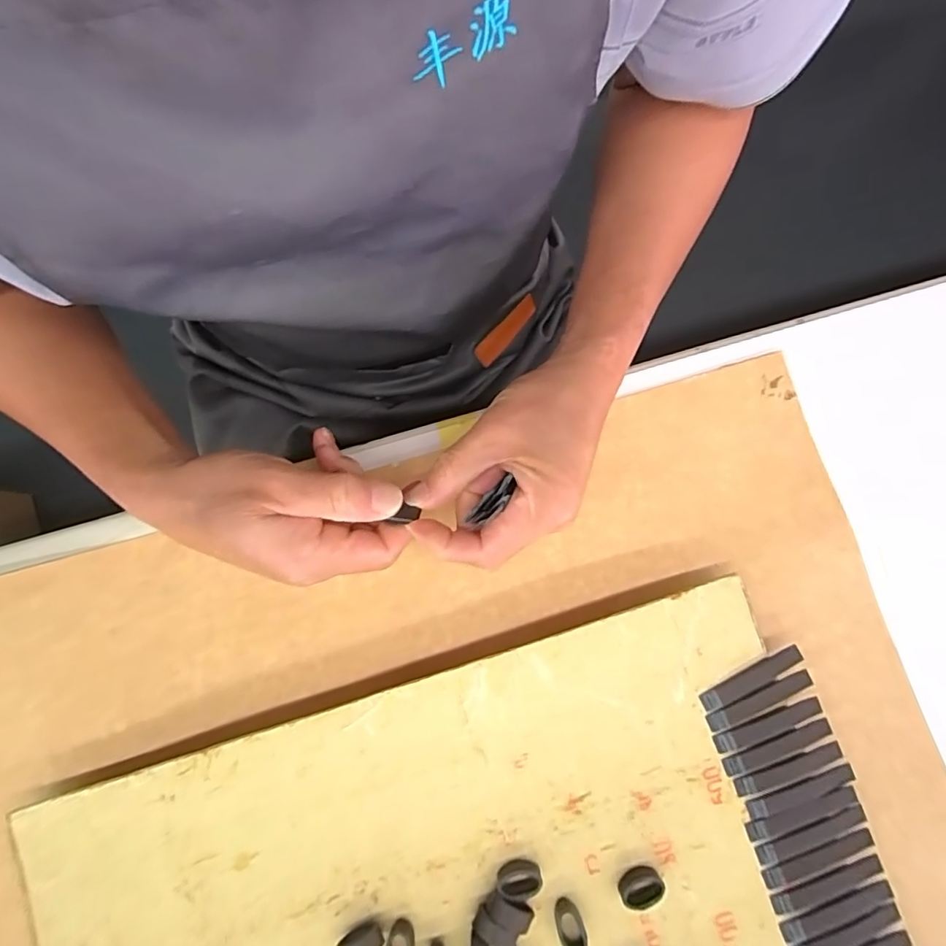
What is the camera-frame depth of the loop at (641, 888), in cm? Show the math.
Edges: (617, 888), (665, 888)
Real size across the view ≈ 2.3 cm
Size in pixels = 665 − 617 = 48 px
Focal length ≈ 520 px
Distance = focal length × real size ÷ size in pixels = 520 × 2.3 ÷ 48 = 24.9 cm
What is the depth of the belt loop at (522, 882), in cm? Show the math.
Edges: (496, 880), (542, 880)
Real size across the view ≈ 2.3 cm
Size in pixels = 542 − 496 = 46 px
Distance = focal length × real size ÷ size in pixels = 520 × 2.3 ÷ 46 = 26.0 cm
